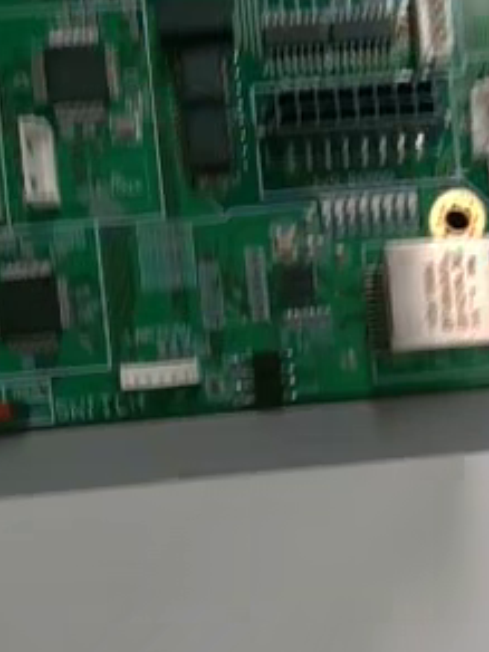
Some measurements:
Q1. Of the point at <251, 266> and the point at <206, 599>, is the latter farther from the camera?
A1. Yes.

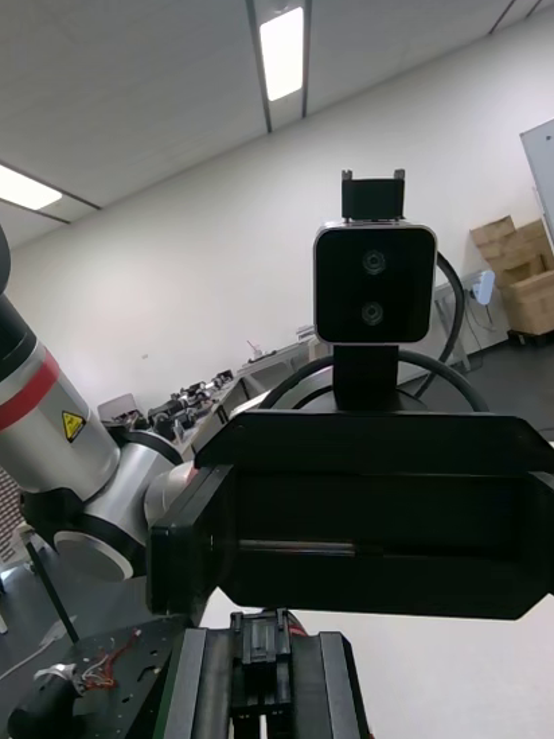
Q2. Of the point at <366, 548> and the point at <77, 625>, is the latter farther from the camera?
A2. Yes.

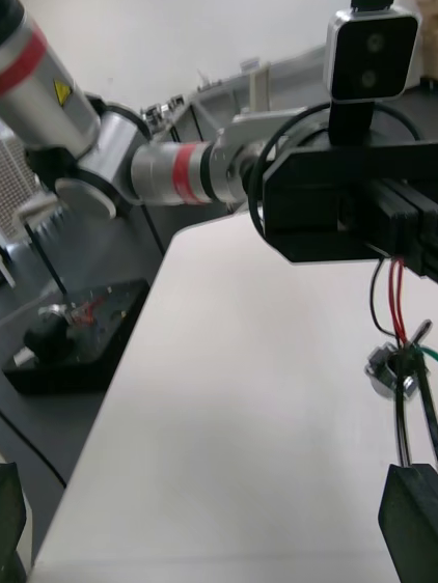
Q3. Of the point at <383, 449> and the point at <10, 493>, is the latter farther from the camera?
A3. No.

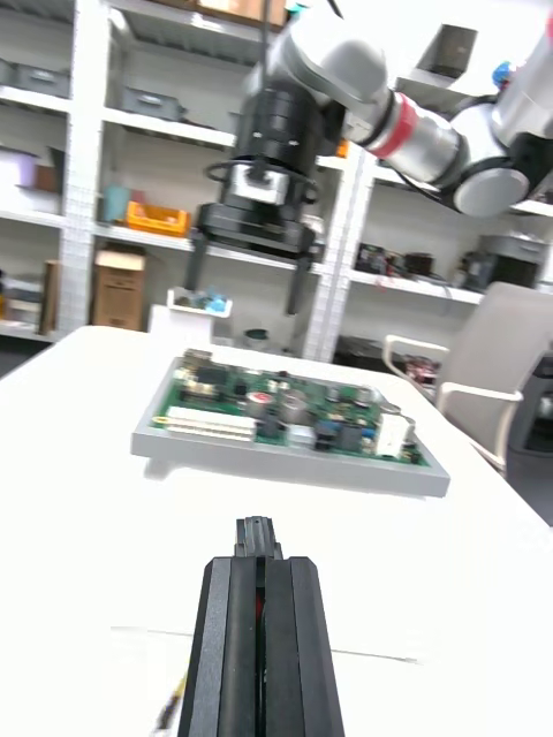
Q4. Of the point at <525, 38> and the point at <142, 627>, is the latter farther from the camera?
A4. No.

